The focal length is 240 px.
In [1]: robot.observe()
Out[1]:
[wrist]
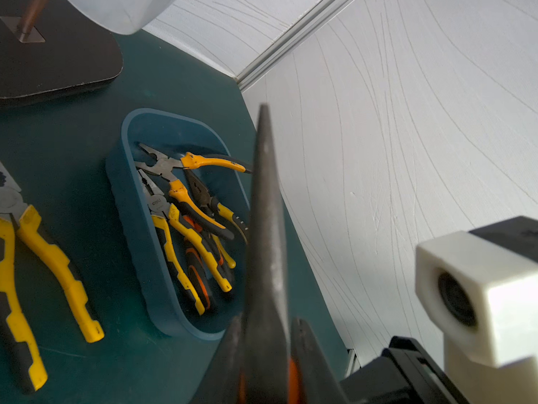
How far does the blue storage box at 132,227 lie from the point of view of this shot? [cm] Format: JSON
{"answer_cm": 24.5}
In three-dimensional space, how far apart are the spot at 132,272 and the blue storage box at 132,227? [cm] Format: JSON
{"answer_cm": 5.0}
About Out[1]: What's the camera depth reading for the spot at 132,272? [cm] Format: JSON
{"answer_cm": 26.2}
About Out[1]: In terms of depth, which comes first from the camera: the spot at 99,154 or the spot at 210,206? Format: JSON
{"answer": "spot at 99,154"}
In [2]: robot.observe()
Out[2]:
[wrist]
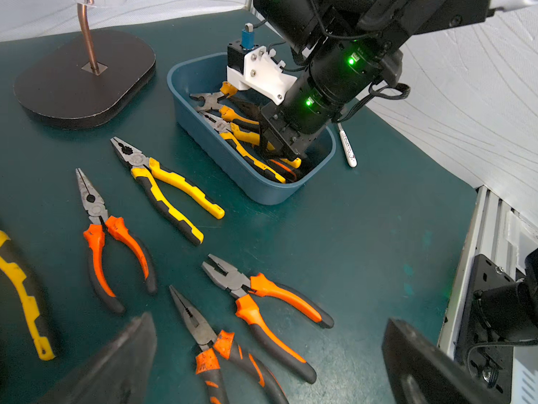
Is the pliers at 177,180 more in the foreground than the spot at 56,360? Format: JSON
{"answer": false}
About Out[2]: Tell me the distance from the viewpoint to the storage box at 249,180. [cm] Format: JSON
{"answer_cm": 30.9}
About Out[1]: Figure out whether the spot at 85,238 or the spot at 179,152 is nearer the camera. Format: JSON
{"answer": "spot at 85,238"}
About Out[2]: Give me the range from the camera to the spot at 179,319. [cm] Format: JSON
{"answer_cm": 25.1}
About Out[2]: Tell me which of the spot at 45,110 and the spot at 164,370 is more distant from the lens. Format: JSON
{"answer": "spot at 45,110"}
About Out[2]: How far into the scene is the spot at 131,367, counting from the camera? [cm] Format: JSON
{"answer_cm": 8.4}
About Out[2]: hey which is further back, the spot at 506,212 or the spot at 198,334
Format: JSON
{"answer": "spot at 506,212"}
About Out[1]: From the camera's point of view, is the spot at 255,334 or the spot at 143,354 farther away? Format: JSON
{"answer": "spot at 143,354"}
